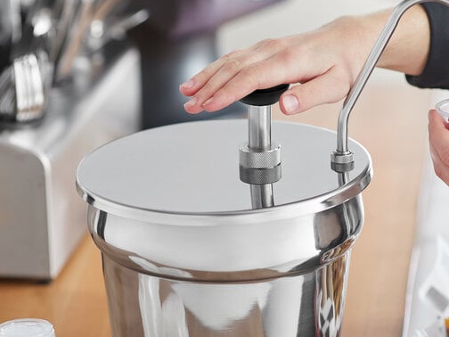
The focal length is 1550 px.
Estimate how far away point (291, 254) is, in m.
1.255
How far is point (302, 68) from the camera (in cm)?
138.7
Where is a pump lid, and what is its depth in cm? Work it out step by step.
Location: (216, 173)
Endpoints: (77, 176), (371, 168)
Apparent size = √((371 - 77)² + (176 - 168)²) = 294 px
True size ≈ 24.8 cm
Depth = focal length · true size / apparent size = 1550 · 24.8 / 294 = 130.7 cm
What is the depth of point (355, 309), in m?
1.607
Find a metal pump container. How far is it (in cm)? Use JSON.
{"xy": [226, 267], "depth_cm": 124.5}
